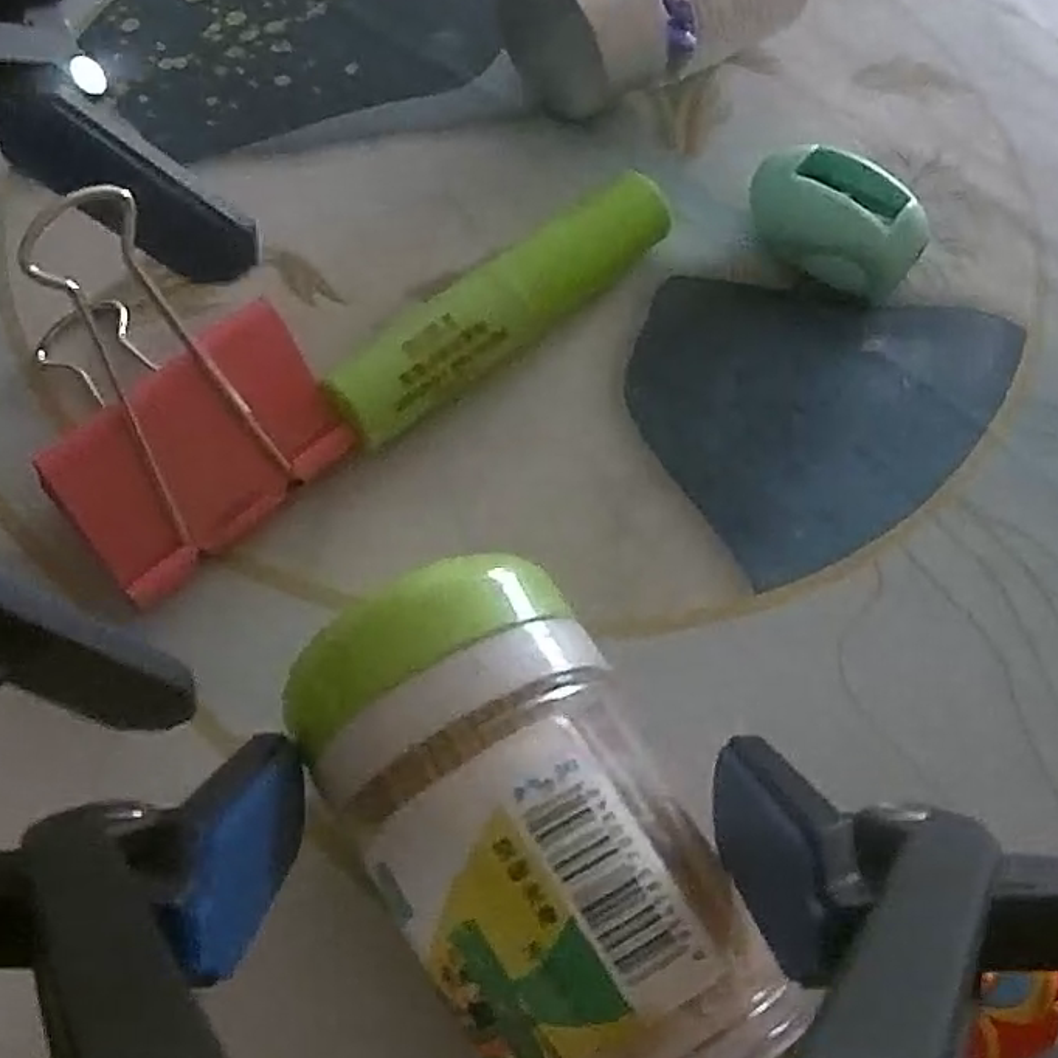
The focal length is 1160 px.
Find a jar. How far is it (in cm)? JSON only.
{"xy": [568, 908], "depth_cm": 13.3}
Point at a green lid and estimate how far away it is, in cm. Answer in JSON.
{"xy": [464, 599], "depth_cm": 15.2}
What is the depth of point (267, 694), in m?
0.189
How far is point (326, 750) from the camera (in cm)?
15.0
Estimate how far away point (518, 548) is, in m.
0.205
